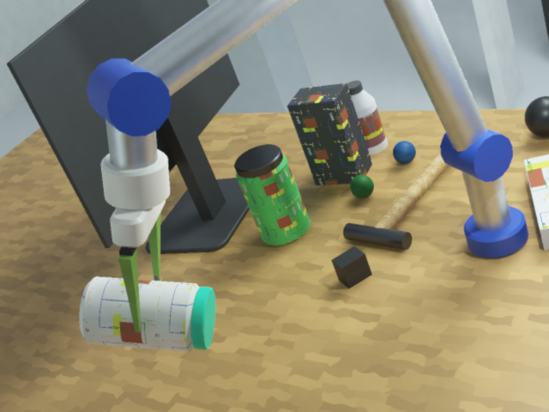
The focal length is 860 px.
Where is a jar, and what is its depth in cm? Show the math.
Pixel: (159, 312)
Edges: (79, 308), (214, 319)
Size in pixels = sqrt((214 - 79)^2 + (319 - 308)^2) = 135 px
Actual size ≈ 15.5 cm
Depth = focal length * actual size / size in pixels = 860 * 15.5 / 135 = 98.7 cm
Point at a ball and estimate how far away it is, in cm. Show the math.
Pixel: (362, 186)
Edges: (350, 186), (373, 186)
Size in pixels = 373 - 350 = 23 px
Actual size ≈ 3.8 cm
Depth = focal length * actual size / size in pixels = 860 * 3.8 / 23 = 142.1 cm
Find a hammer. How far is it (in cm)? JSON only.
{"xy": [396, 213], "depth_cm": 133.6}
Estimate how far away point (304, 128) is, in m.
1.465
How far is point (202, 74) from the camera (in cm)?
157.5
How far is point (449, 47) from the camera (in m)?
1.054
